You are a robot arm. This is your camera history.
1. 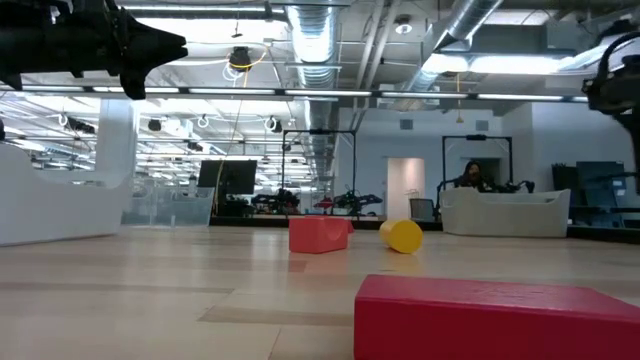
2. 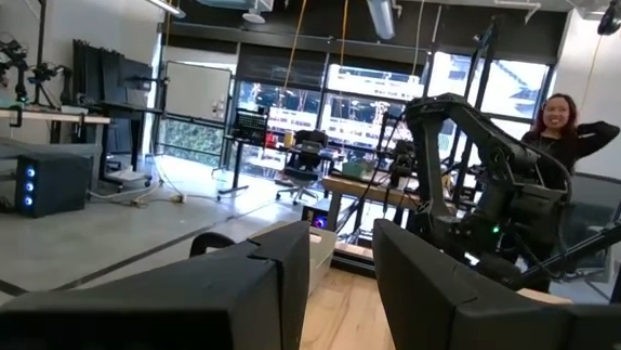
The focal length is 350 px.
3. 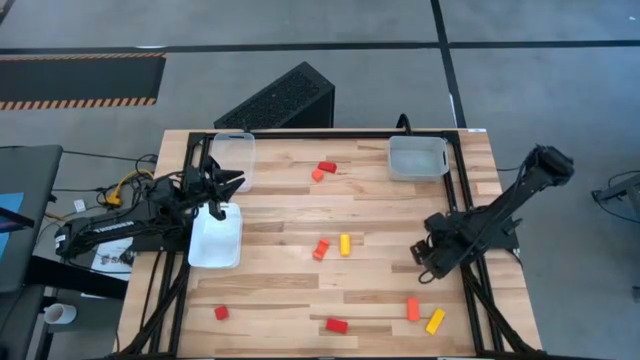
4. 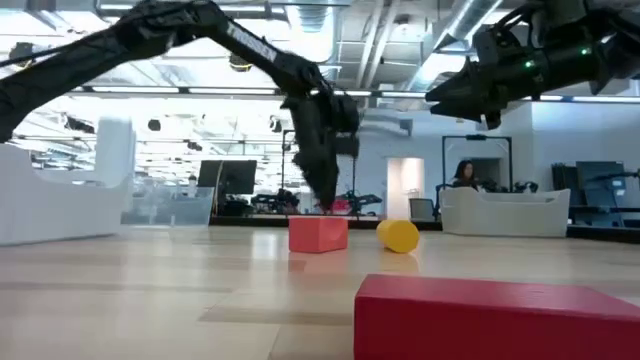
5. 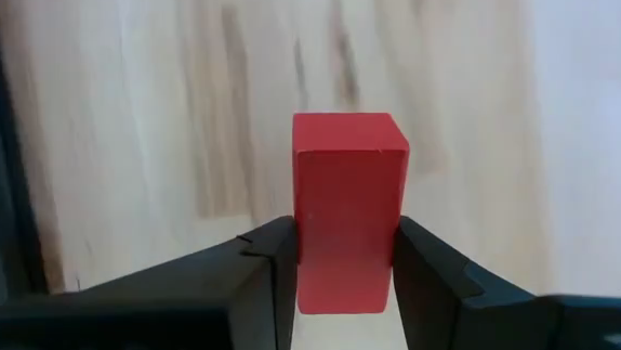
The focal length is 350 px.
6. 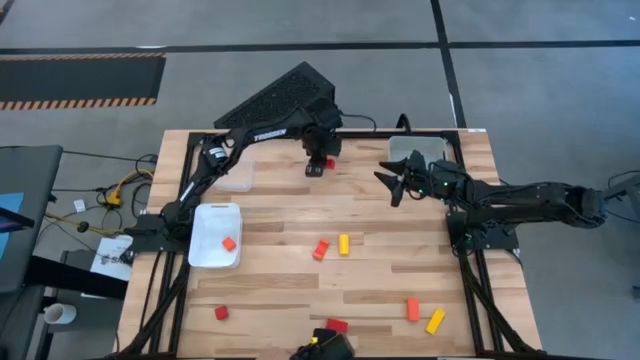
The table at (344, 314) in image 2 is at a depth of 1.9 feet.
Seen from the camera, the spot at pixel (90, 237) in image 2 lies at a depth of 8.5 feet.
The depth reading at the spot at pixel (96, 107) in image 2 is 11.9 feet.
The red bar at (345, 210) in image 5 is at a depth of 0.3 feet.
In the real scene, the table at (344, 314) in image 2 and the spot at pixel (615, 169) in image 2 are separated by 14.2 feet, point to point.
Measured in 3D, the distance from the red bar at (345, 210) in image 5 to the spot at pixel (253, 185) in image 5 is 0.2 feet.
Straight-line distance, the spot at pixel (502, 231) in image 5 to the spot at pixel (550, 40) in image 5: 0.3 feet.
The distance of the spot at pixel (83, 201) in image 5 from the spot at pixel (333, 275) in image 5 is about 0.4 feet.
